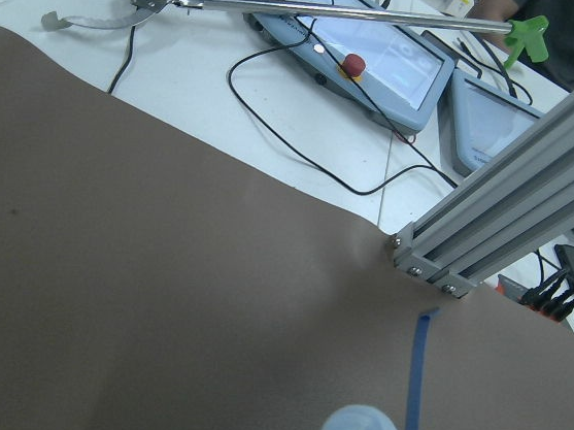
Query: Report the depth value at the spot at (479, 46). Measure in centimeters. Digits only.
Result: 90.3
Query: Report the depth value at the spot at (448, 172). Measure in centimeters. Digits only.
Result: 65.8
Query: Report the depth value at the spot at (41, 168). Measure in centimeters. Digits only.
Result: 29.7
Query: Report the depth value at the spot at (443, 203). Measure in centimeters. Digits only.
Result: 34.2
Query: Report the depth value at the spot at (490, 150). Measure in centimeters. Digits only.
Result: 68.5
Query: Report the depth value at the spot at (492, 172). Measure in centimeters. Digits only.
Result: 30.8
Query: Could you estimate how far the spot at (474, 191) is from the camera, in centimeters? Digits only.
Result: 31.9
